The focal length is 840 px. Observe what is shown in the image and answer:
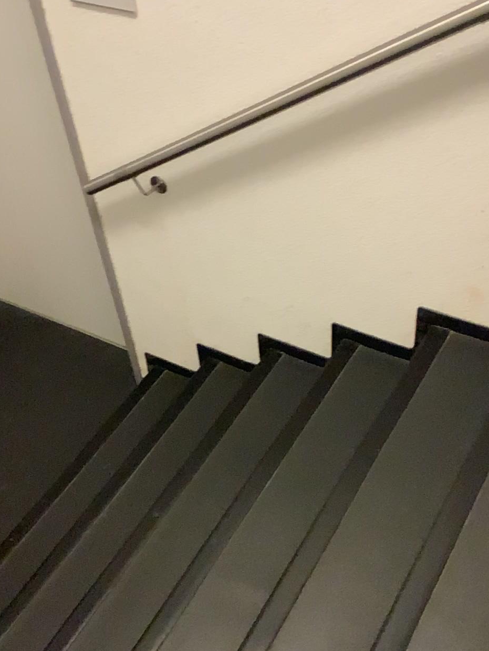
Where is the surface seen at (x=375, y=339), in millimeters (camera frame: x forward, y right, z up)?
(2470, 387, -42)

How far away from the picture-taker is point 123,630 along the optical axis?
207 centimetres

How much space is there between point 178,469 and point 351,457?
0.67 meters

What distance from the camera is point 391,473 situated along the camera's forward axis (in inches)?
77.1

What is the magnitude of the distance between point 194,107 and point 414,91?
0.64 metres

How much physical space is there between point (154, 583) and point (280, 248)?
3.26ft

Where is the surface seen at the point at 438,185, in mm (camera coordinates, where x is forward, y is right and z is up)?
(1994, 461, 331)

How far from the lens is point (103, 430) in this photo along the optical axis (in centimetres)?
311

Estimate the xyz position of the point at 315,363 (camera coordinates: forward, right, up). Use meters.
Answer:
(2.63, 0.23, -0.12)

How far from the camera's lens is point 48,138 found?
2879 mm

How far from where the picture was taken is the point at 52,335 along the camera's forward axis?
144 inches

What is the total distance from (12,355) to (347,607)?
2.26m

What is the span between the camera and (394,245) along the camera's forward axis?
7.17 ft

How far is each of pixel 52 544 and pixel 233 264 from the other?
1.05 m

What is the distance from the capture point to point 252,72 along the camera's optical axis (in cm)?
206

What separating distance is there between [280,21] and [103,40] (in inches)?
22.2

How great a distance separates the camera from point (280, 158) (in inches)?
87.4

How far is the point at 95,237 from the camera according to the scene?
286 centimetres
